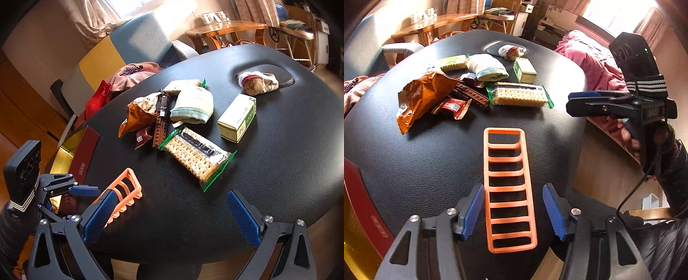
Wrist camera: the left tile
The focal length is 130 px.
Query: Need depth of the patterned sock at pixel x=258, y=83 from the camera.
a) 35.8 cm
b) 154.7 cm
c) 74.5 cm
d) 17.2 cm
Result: d)
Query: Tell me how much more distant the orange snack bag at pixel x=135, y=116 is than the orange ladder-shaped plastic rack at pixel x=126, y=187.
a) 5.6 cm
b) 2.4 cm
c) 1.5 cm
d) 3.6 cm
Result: a)
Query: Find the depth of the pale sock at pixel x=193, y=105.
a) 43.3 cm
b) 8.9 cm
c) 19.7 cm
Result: c)
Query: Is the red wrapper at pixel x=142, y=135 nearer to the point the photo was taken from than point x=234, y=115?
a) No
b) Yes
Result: a)
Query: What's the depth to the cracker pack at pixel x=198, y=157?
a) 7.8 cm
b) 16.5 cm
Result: b)
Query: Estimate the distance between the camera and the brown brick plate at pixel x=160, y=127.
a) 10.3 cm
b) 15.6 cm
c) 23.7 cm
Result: c)
